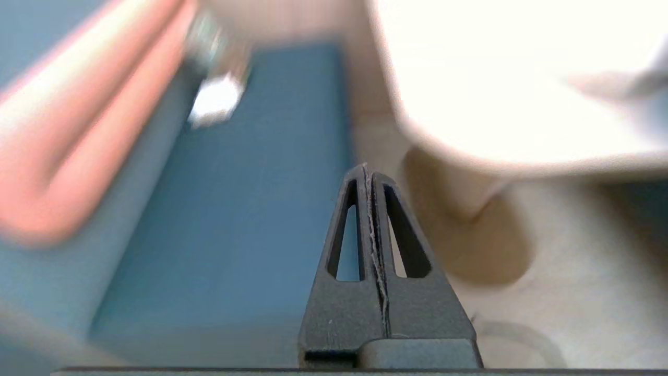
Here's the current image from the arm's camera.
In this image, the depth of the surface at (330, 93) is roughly 109.5 cm.
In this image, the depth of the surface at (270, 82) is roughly 120.1 cm.
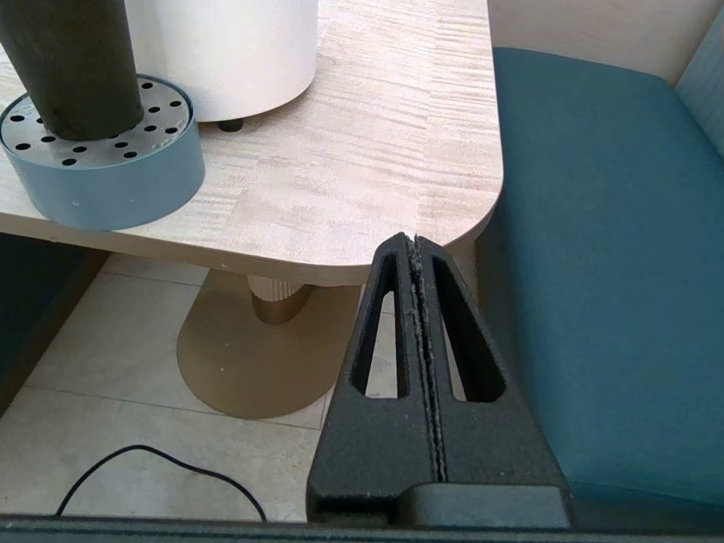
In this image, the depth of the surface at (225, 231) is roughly 32.2 cm.
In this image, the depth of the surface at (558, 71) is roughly 125.1 cm.
